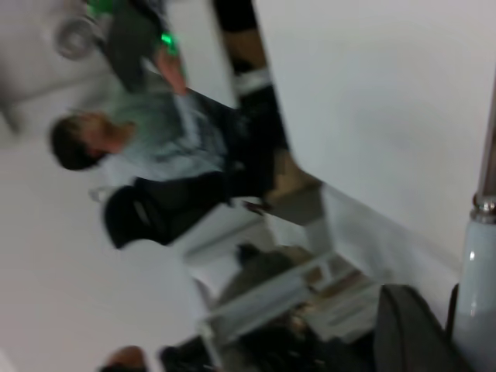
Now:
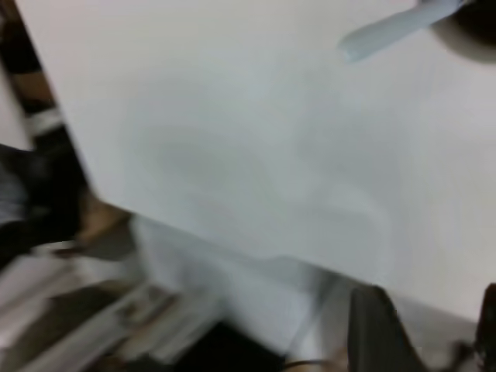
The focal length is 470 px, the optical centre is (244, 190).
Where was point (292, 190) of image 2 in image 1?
out of view
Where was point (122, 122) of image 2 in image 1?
[331, 88]
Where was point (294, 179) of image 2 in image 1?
out of view
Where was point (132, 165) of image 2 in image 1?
[334, 135]
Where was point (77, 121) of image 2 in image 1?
[284, 84]
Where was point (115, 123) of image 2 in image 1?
[324, 89]
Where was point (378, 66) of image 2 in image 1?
out of view
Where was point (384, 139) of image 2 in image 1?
out of view
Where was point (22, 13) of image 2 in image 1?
out of view
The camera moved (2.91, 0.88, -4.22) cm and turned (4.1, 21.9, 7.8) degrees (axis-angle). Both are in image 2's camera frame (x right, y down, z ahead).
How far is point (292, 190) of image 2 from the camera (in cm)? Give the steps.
In image 1: out of view, so can't triangulate
Depth ≈ 50.9 cm
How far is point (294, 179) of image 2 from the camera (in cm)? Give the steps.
In image 1: out of view, so can't triangulate
Depth ≈ 49.9 cm
